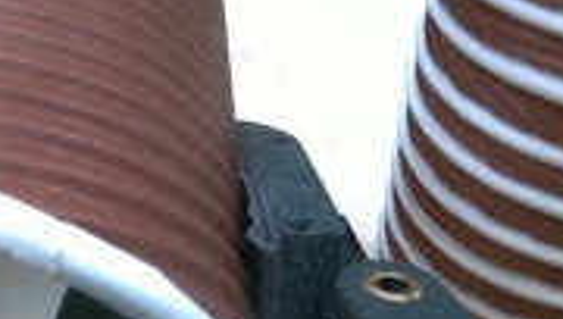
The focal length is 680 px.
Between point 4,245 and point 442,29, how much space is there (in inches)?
5.04

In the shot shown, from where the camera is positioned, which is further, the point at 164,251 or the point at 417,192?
the point at 417,192

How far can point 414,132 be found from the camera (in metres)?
0.19

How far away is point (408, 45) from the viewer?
15.50 inches

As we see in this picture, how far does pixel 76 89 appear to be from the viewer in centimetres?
7.1

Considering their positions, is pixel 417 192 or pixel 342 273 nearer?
pixel 342 273

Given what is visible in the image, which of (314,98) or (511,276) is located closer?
(511,276)

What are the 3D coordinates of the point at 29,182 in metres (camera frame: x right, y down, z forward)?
(-0.023, 0.002, 0.060)

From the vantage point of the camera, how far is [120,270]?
0.06 metres

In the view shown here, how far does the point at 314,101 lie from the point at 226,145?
264mm

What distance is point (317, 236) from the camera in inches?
3.17

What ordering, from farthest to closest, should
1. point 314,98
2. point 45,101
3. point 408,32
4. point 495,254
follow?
point 408,32
point 314,98
point 495,254
point 45,101

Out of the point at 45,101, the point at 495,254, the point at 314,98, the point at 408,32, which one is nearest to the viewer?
the point at 45,101

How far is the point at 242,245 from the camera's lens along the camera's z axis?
84mm

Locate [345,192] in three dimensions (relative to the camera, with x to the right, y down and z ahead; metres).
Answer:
(0.026, 0.014, 0.306)

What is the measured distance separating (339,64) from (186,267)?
31.8cm

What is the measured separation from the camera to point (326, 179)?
0.31 metres

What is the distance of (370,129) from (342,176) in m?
0.04

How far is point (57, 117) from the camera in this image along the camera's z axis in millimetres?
67

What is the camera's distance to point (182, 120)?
8.3cm

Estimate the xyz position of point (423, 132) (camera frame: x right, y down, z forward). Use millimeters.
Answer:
(35, -7, 183)

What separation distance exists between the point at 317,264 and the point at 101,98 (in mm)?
31
